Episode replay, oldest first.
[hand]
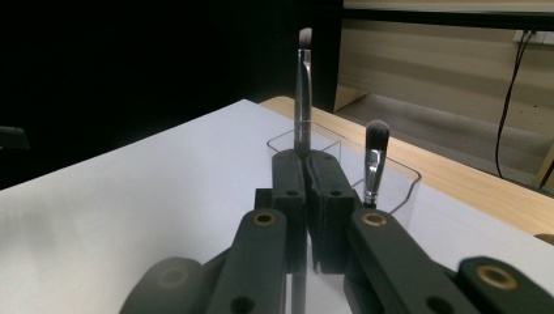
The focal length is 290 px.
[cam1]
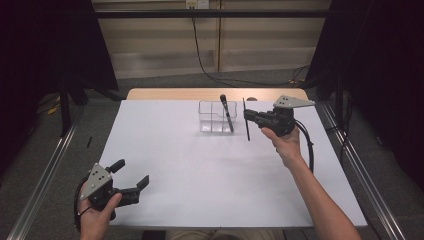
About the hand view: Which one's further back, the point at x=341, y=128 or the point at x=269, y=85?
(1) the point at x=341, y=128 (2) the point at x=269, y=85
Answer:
(2)
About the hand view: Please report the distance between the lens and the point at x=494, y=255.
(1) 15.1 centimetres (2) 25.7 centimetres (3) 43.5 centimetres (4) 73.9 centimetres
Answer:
(2)
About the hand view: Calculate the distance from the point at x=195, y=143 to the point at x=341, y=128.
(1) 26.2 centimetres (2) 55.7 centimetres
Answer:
(1)
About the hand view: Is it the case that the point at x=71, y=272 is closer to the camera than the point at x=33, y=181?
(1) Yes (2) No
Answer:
(1)
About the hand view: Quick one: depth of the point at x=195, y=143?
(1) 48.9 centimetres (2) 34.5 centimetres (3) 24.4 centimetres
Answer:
(1)
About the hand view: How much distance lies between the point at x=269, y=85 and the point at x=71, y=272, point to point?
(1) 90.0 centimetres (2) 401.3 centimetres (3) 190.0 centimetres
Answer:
(1)
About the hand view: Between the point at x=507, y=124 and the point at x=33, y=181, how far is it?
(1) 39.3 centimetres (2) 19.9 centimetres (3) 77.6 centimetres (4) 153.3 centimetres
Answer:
(4)
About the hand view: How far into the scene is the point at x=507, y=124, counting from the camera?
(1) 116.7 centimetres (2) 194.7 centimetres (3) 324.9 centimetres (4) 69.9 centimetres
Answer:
(1)
